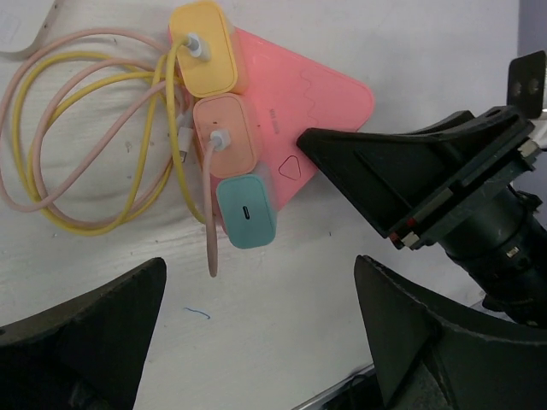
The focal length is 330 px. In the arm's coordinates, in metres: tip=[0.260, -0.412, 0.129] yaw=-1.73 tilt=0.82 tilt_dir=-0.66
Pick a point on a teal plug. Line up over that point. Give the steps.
Teal plug: pixel (245, 200)
Where the gripper would land: (229, 242)
Gap right in the image ≈ 0.006 m
Gap up in the image ≈ 0.024 m
Image right, in the arm's axes = (cos(yaw), sin(yaw)) = (cos(-1.73), sin(-1.73)) = (-0.159, -0.987)
Image up, in the arm's axes = (-sin(yaw), cos(yaw)) = (0.987, -0.159)
Move = gap right × image right + gap up × image up = 0.006 × (-0.159, -0.987) + 0.024 × (0.987, -0.159) = (0.023, -0.010) m
New position = tip + move = (0.260, -0.412) + (0.023, -0.010) = (0.283, -0.422) m
Distance to move = √(0.023² + (-0.010)²) = 0.025 m
Lined up before moving (within 0.02 m)? 0.025 ≥ 0.02, so no
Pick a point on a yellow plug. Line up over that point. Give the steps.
Yellow plug: pixel (217, 76)
Where the gripper would land: (229, 242)
Gap right in the image ≈ -0.009 m
Gap up in the image ≈ 0.084 m
Image right, in the arm's axes = (cos(yaw), sin(yaw)) = (cos(-1.73), sin(-1.73)) = (-0.159, -0.987)
Image up, in the arm's axes = (-sin(yaw), cos(yaw)) = (0.987, -0.159)
Move = gap right × image right + gap up × image up = -0.009 × (-0.159, -0.987) + 0.084 × (0.987, -0.159) = (0.084, -0.004) m
New position = tip + move = (0.260, -0.412) + (0.084, -0.004) = (0.344, -0.416) m
Distance to move = √(0.084² + (-0.004)²) = 0.084 m
Lined up before moving (within 0.02 m)? 0.084 ≥ 0.02, so no
